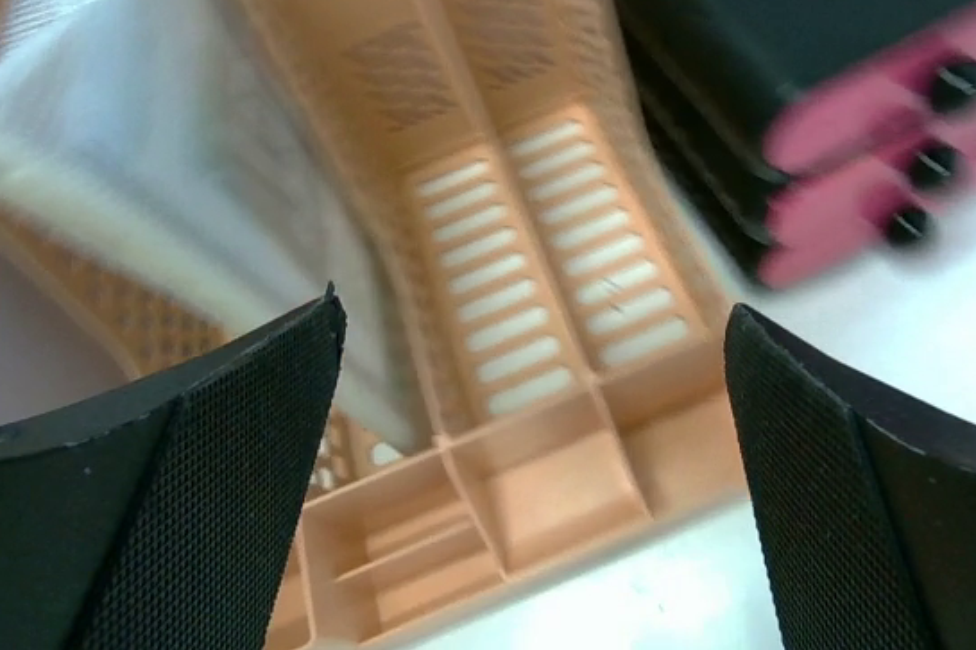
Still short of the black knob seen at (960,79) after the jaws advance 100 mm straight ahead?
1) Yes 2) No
1
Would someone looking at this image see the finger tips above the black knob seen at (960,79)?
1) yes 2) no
2
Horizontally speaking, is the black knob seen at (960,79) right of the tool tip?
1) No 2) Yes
2
